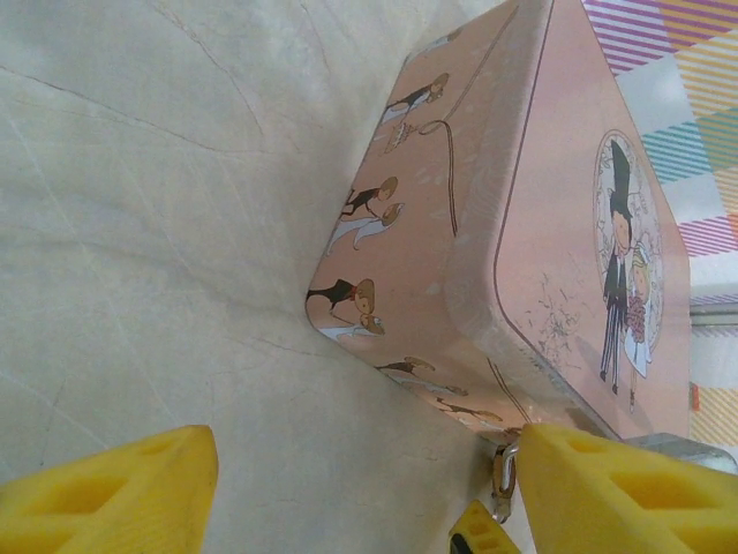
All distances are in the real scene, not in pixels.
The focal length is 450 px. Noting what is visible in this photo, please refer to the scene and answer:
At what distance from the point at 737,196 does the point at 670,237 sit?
354mm

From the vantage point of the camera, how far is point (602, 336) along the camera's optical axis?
186 mm

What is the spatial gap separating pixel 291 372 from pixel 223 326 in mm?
35

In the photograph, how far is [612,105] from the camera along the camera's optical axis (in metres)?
0.225

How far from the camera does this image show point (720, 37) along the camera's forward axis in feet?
1.268

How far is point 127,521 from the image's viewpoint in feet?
0.199

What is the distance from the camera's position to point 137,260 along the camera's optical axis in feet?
0.469

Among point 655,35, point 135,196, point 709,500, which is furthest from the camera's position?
point 655,35

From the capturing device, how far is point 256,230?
17.4 centimetres

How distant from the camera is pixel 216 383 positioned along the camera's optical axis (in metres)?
0.157

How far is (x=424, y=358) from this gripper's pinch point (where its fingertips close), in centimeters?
8.0

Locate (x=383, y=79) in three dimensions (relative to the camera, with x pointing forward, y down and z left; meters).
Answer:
(0.236, -0.104, -0.011)

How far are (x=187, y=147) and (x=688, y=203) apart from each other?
622 mm

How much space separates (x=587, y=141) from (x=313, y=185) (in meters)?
0.121

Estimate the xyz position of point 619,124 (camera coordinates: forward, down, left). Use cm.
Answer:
(23.1, -7.9, -13.2)

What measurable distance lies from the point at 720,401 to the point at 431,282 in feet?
2.629

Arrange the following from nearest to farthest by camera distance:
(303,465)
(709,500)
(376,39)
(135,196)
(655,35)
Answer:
(709,500)
(135,196)
(303,465)
(376,39)
(655,35)

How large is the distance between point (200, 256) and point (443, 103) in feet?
0.388

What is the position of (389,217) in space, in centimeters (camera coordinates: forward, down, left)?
(17.4, -2.3, -1.0)

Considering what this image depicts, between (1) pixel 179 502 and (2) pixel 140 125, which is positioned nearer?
(1) pixel 179 502

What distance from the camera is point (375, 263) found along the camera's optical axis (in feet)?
0.539

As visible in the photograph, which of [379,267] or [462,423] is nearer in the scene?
[379,267]

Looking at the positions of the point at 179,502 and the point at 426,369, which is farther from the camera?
the point at 426,369

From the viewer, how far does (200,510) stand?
3.37 inches

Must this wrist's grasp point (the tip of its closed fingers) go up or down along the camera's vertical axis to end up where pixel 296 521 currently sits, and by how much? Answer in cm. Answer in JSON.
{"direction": "down", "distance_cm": 5.9}

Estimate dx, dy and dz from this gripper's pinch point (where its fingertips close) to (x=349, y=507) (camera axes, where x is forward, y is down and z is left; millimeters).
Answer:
(101, 63, 6)

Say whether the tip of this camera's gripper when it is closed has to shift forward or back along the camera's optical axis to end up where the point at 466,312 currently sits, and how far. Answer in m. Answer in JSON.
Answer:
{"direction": "forward", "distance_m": 0.038}
